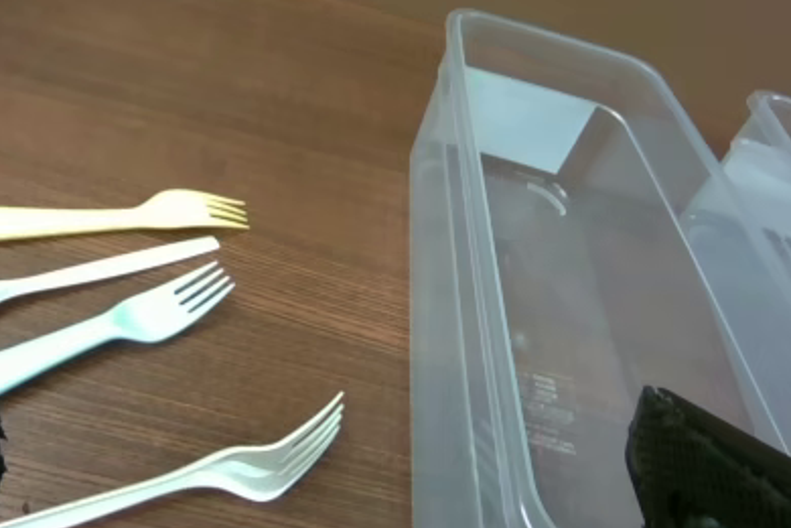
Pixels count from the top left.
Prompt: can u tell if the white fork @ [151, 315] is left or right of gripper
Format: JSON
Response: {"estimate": "left"}

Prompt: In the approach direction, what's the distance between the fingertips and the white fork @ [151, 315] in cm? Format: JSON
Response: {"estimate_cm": 16.1}

